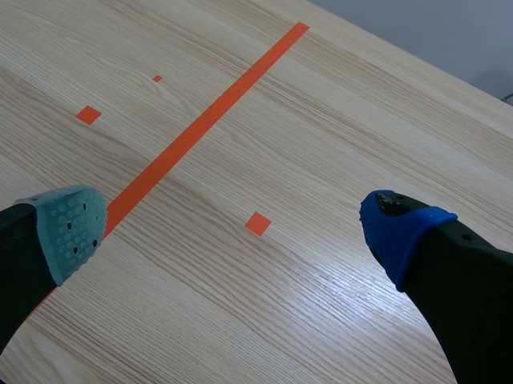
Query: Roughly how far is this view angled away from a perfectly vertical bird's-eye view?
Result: approximately 29 deg
